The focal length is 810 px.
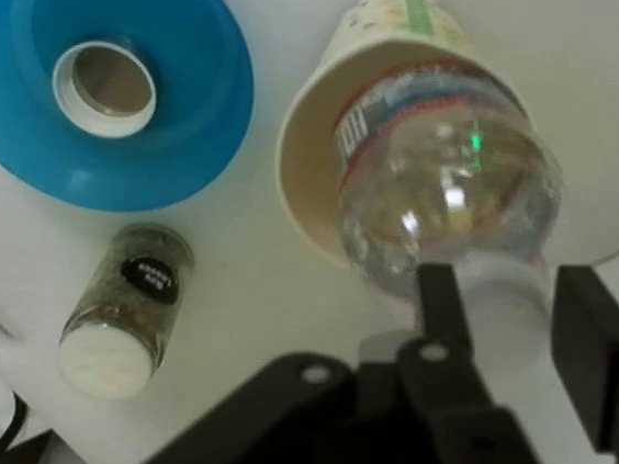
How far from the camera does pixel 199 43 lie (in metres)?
0.349

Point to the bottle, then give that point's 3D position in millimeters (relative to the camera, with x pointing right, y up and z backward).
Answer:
(450,184), at (36, 12, -202)

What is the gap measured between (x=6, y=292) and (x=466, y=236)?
1.033 ft

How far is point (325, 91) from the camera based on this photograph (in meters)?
0.254

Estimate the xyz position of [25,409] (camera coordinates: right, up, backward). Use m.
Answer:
(-0.171, -0.108, -0.498)

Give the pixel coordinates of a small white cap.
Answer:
(123, 127)

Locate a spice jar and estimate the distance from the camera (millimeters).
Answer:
[134, 278], 366 millimeters

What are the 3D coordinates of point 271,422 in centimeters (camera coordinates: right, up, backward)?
(-0.5, -2.5, -10.7)

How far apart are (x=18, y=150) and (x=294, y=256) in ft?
0.459

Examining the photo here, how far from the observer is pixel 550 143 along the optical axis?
370 millimetres

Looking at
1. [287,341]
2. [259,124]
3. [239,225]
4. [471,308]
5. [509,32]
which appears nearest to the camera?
[471,308]

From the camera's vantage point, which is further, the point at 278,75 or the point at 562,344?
the point at 278,75

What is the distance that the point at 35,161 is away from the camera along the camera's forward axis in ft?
1.149

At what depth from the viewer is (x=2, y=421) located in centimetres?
50.7

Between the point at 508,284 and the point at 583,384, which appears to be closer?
the point at 583,384

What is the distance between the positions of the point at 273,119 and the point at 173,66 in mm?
50

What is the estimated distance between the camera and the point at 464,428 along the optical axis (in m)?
0.099

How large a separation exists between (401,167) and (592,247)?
8.84 inches

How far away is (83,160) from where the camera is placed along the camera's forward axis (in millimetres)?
359

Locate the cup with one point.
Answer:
(390, 25)

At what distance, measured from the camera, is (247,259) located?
16.34 inches
